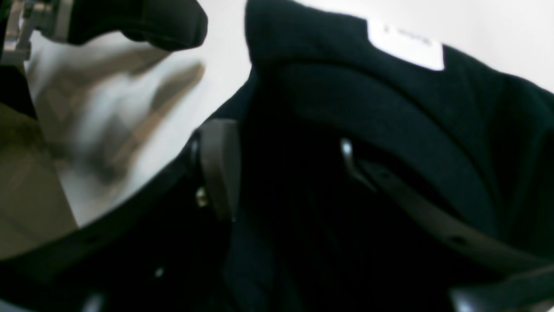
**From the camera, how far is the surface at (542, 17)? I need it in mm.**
About 186 millimetres.

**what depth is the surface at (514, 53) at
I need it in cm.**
About 18.2 centimetres.

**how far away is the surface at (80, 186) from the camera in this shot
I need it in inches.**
About 7.0 inches.

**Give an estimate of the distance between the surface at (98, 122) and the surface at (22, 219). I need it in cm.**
About 104.5 centimetres.

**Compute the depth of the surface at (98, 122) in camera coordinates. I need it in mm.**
About 185 millimetres.

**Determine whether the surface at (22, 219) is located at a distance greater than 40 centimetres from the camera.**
Yes.

